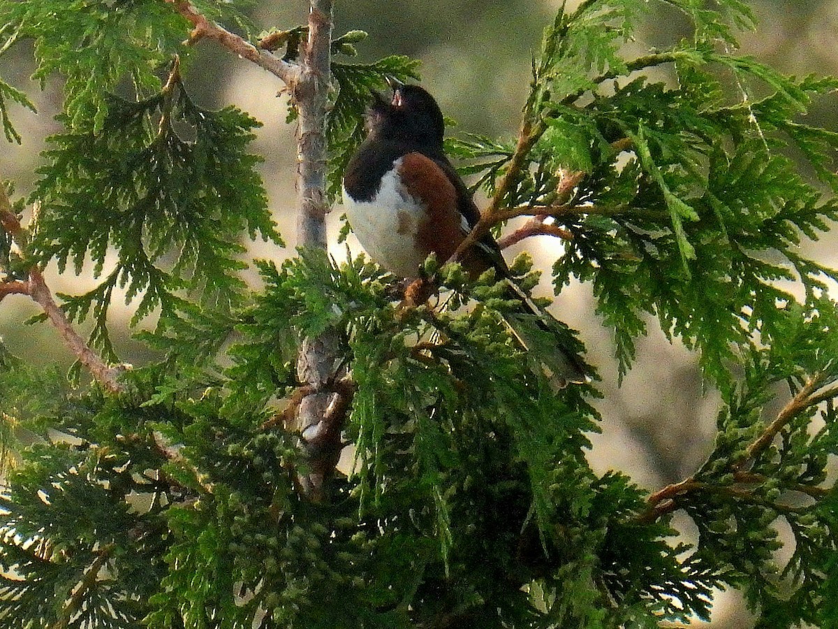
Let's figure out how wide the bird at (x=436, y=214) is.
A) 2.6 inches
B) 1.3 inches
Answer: A
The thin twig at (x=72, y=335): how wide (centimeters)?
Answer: 0.9 centimeters
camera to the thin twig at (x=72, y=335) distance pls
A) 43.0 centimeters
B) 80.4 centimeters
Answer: B
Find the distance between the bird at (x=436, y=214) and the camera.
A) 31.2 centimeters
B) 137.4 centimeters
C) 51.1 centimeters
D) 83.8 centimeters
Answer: D
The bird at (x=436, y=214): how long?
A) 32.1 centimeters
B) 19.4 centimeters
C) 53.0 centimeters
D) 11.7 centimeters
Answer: B
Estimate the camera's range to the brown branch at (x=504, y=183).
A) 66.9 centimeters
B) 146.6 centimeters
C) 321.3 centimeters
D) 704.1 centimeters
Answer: A
